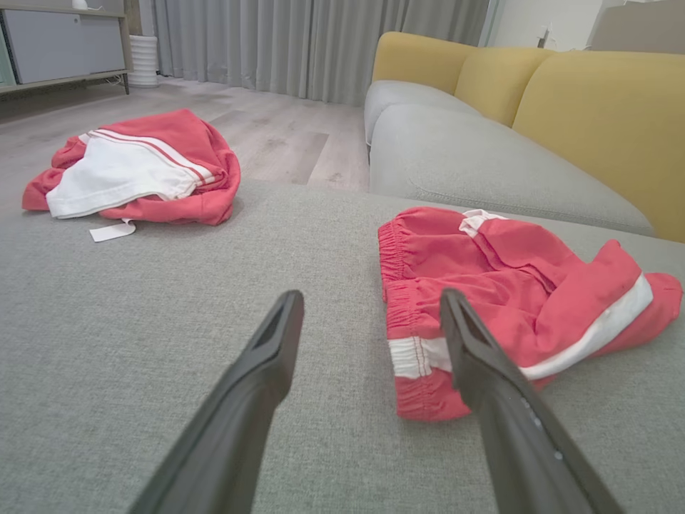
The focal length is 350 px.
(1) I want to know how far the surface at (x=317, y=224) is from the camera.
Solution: 35.3cm.
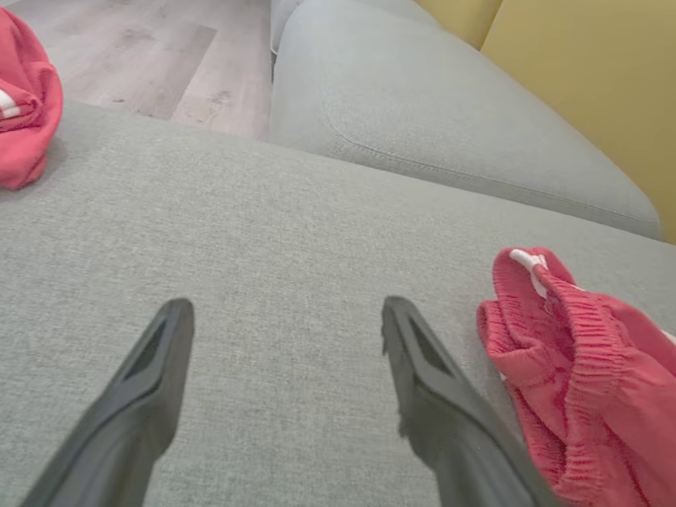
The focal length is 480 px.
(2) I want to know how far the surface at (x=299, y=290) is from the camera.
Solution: 26.5cm.
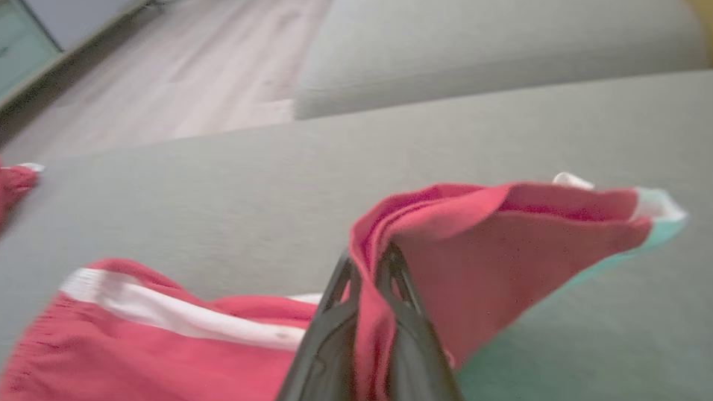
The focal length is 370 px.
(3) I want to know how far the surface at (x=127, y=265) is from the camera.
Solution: 21.1cm.
